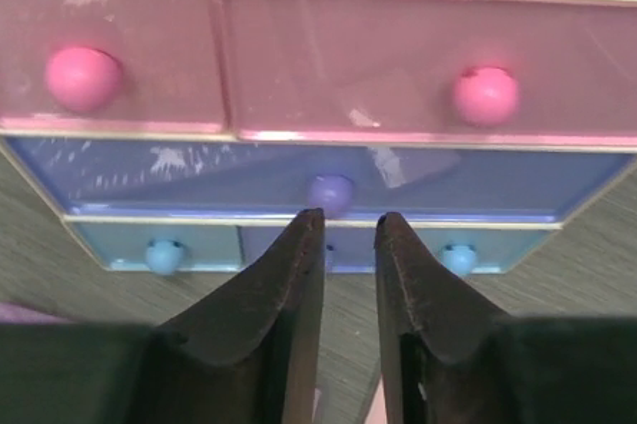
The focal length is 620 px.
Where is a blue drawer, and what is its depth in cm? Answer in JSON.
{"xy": [123, 178], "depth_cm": 22.5}
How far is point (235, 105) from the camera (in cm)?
17.9
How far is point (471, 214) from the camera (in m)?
0.270
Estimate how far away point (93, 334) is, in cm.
3.4
